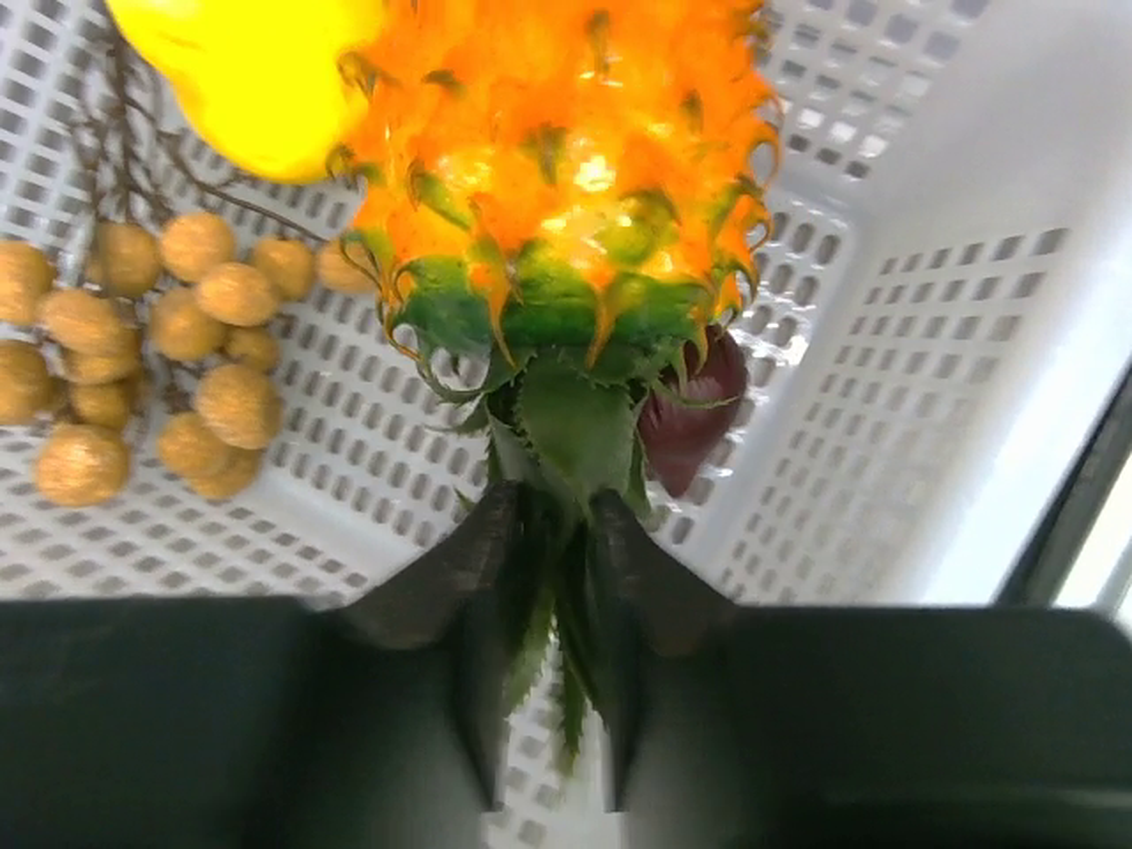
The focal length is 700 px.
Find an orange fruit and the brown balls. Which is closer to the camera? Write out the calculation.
Orange fruit: at (566, 142), depth ≈ 11.1 cm
Brown balls: at (160, 336), depth ≈ 21.7 cm
Compare the depths: 11.1 < 21.7
Answer: orange fruit
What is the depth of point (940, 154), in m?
0.19
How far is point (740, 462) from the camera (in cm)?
24.4
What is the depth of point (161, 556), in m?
0.22
